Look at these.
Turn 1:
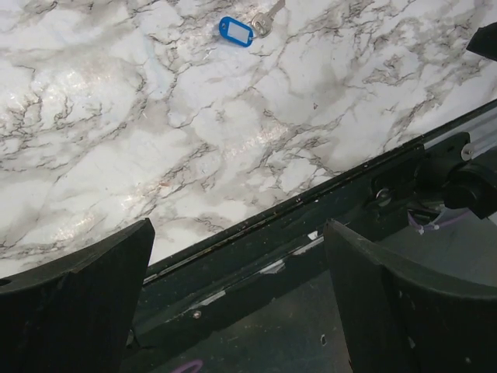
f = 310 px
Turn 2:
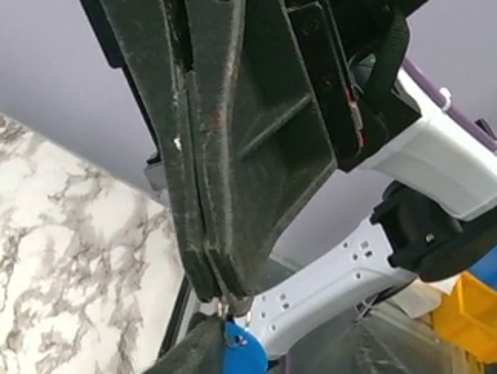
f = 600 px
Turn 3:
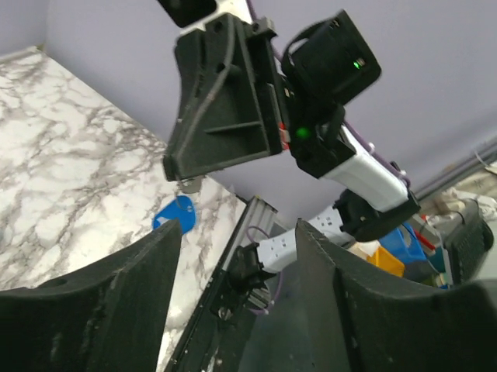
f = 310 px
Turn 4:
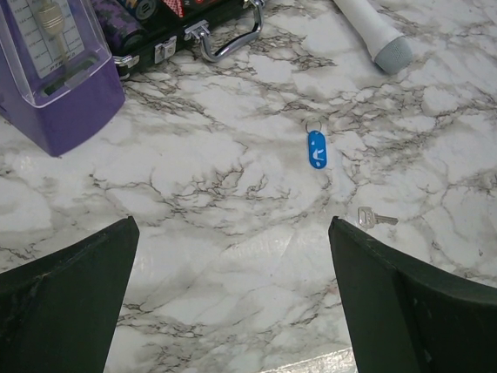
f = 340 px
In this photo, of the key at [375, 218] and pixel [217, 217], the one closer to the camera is pixel [217, 217].
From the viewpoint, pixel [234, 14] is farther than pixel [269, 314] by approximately 3.8 in.
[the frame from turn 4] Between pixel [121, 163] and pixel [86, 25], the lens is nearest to pixel [86, 25].
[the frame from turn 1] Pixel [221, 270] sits 17.0 in from the camera.
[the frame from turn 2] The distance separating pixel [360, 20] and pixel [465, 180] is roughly 8.0 in.
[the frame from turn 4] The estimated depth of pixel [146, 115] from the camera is 13.8 in.
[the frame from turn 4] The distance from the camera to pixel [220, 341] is 11.7 in.
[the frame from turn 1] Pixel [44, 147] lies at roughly 12.6 in from the camera.
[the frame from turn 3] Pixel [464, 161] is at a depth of 27.4 in.
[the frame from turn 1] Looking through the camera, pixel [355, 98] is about 16.8 in away.
